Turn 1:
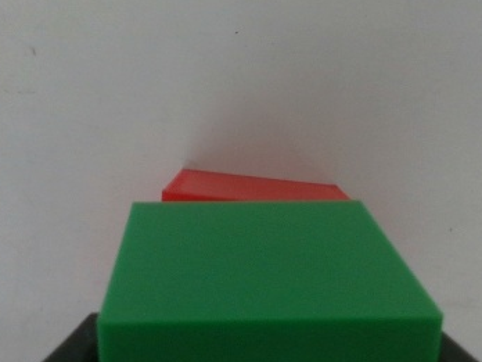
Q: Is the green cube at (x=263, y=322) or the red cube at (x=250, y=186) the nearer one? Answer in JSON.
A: {"estimate": "green cube"}
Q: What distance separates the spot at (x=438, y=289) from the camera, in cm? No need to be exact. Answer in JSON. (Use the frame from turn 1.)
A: {"estimate_cm": 21}
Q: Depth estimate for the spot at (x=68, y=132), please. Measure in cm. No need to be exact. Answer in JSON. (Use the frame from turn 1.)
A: {"estimate_cm": 20}
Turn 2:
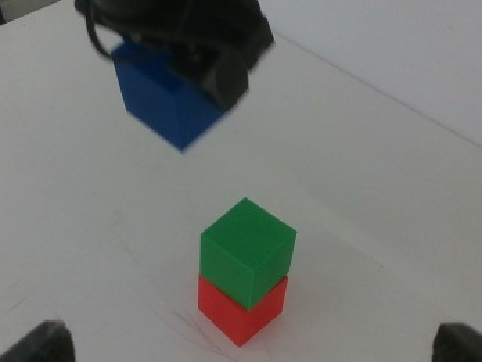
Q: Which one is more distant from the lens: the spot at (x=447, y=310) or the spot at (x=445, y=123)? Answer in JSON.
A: {"estimate": "spot at (x=445, y=123)"}
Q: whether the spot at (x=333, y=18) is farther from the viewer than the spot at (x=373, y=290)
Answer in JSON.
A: {"estimate": true}
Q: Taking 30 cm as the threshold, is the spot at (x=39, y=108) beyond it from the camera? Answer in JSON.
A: {"estimate": true}
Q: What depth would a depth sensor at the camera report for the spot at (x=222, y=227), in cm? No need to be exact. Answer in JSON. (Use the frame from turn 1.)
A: {"estimate_cm": 13}
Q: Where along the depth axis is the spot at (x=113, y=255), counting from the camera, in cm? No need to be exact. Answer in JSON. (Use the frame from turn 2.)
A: {"estimate_cm": 55}
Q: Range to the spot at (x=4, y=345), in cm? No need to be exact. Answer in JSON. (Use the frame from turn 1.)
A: {"estimate_cm": 21}
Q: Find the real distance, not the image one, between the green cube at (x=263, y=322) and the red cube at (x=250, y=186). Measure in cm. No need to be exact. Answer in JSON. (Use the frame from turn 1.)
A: {"estimate_cm": 10}
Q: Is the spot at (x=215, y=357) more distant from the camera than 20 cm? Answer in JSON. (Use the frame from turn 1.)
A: {"estimate": false}
